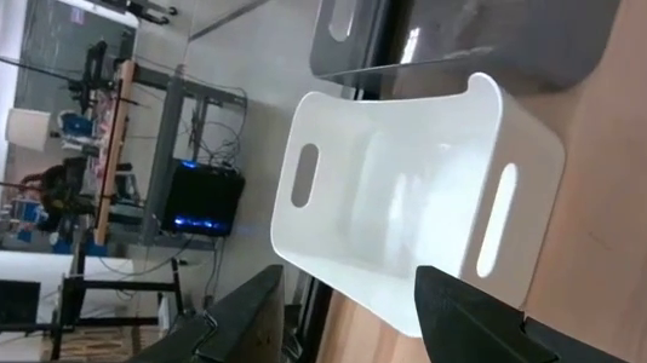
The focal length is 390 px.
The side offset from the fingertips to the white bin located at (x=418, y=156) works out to 7.0 centimeters to the right.
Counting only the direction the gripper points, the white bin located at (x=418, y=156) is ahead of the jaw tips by 22.0 centimeters.
